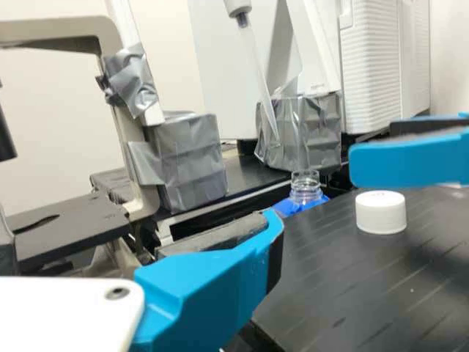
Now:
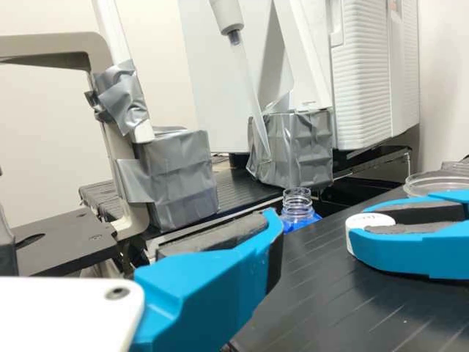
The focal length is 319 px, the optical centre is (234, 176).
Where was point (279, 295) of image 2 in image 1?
[288, 269]
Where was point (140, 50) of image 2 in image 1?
[147, 38]
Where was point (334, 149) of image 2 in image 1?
[343, 133]
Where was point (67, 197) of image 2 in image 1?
[78, 185]
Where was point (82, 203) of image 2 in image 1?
[93, 190]
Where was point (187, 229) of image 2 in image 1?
[197, 211]
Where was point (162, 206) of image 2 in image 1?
[172, 188]
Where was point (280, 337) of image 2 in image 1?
[288, 305]
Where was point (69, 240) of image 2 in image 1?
[83, 220]
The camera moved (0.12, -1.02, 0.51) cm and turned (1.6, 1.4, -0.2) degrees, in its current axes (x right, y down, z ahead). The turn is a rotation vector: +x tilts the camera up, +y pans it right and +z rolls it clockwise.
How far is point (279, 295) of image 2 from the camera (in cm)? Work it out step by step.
Same point in image 1: (288, 269)
Lens distortion: small
Without the rotation = (288, 269) rotated by (-1.6, -1.4, 0.2) degrees = (280, 279)
Shift in y = 279 − 295 = -16 px
Pixels from centre = 279 − 176 = 103 px
Depth = (focal length × move down − pixels from centre × move ahead) ÷ shift = (319 × (-1.02) − 103 × 0.51) ÷ (-16) = (-325.38 − 52.53) ÷ (-16) = -377.91 ÷ (-16) = 23.6 cm
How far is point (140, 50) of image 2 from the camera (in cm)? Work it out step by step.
Same point in image 1: (147, 38)
Lens distortion: small
Without the rotation = (147, 38) rotated by (-1.6, -1.4, 0.2) degrees = (140, 47)
Shift in y = 47 − 50 = -3 px, too small to triangulate
Depth by eye ≈ 106.3 cm
